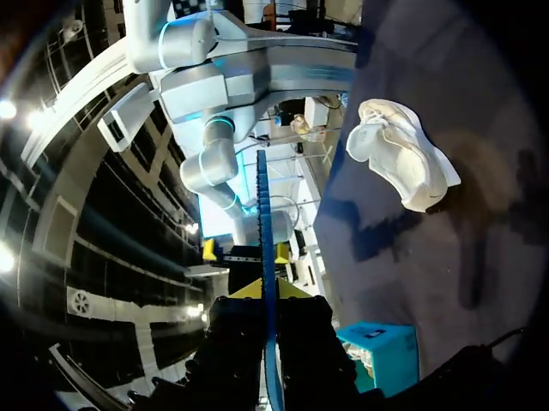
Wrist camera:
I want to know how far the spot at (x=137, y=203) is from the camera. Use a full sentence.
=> The estimated depth of the spot at (x=137, y=203) from the camera is 399.1 centimeters.
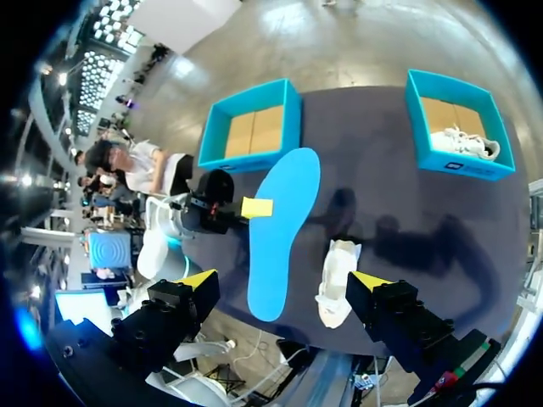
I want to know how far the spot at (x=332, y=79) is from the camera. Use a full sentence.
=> The estimated depth of the spot at (x=332, y=79) from the camera is 138.0 centimeters.
